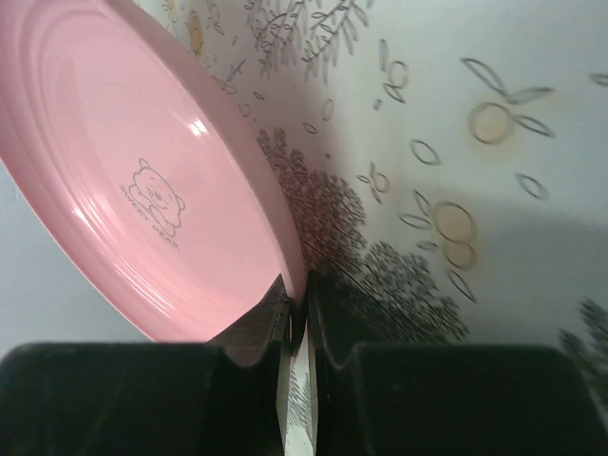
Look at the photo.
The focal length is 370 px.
In this image, the depth of pixel (29, 249) is roughly 0.543 m.
Relative to the camera, pixel (173, 194) sits at a depth of 0.171 m.
The direct distance between pixel (575, 69) and pixel (359, 260) works out to 0.078 m.
